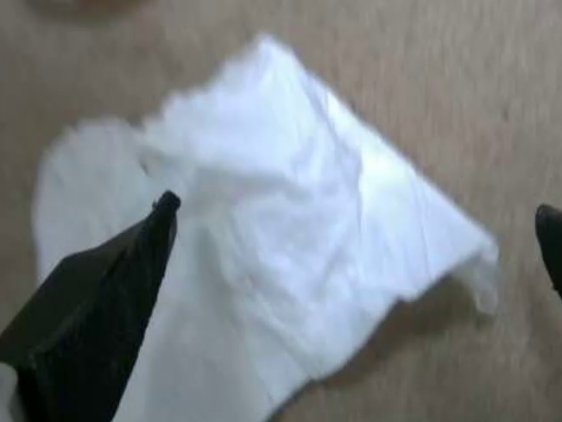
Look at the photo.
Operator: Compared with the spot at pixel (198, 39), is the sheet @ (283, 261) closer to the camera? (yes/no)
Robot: yes
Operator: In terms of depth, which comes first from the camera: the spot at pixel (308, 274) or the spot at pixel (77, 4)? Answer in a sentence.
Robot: Of the spot at pixel (308, 274) and the spot at pixel (77, 4), the shallower in depth is the spot at pixel (308, 274).
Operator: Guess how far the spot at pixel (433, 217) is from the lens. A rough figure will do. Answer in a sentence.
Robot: Relative to the camera, the spot at pixel (433, 217) sits at a depth of 5 in.
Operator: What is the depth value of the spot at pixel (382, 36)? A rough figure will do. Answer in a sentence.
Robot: The camera is separated from the spot at pixel (382, 36) by 7 in.
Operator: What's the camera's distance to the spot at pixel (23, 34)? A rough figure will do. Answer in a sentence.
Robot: The depth of the spot at pixel (23, 34) is 7 in.
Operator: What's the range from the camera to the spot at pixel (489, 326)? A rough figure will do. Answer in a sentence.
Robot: From where the picture was taken, the spot at pixel (489, 326) is about 6 in away.
